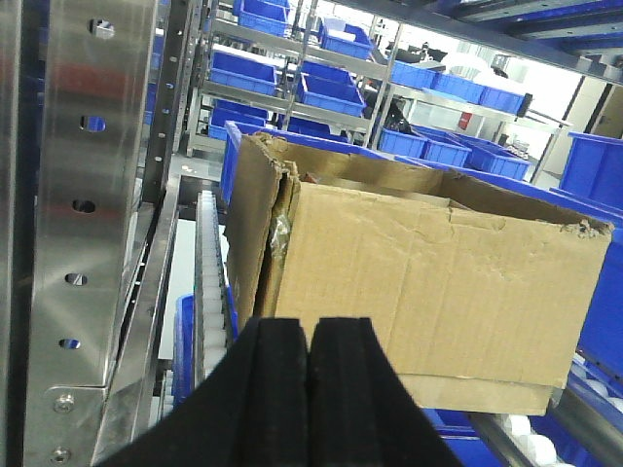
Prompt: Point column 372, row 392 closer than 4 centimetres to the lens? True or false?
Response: False.

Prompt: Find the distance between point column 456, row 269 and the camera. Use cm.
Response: 39.9 centimetres.

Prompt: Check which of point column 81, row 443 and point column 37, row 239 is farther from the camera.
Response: Point column 81, row 443.

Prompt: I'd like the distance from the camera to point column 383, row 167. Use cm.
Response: 64.8 centimetres.

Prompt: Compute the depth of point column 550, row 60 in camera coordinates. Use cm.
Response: 98.7 centimetres.

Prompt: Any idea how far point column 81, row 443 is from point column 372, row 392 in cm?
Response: 30.7 centimetres.

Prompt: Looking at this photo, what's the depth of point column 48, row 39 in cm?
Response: 23.7 centimetres.

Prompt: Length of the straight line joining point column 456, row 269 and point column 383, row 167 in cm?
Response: 27.2 centimetres.

